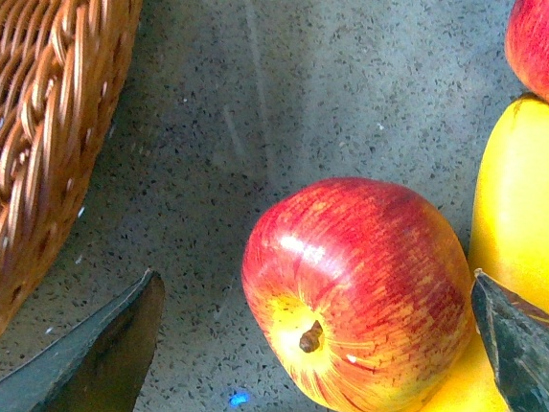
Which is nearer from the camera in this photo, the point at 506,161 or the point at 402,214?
the point at 402,214

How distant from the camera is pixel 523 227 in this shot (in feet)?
0.460

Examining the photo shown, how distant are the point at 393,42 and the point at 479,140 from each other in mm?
65

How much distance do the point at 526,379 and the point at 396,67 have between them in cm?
15.3

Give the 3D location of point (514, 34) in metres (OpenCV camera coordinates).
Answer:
(0.099, -0.071, 0.154)

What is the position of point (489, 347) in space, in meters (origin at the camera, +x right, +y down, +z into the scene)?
(0.053, 0.035, 0.092)

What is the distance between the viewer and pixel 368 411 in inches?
4.16

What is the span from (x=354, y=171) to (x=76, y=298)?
0.141 m

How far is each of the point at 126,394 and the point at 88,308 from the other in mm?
105

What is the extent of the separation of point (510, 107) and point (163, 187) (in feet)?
0.522

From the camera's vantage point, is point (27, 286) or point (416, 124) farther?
point (416, 124)

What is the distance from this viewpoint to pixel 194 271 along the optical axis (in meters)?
0.174

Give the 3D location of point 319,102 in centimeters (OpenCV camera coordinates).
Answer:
(2.2, -5.1, 18.7)

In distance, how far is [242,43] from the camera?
19.6 centimetres

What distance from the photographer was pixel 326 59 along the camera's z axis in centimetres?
19.2

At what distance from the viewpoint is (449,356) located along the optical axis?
0.336ft

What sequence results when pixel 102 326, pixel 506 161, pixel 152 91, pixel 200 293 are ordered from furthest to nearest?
pixel 152 91 → pixel 200 293 → pixel 506 161 → pixel 102 326

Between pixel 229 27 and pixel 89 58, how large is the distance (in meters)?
0.103

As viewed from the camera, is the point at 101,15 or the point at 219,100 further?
the point at 219,100

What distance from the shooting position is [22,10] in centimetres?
18.5

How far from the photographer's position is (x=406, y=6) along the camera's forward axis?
0.197m

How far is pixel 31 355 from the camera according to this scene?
169 mm

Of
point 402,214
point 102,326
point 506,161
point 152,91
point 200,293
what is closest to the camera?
point 102,326
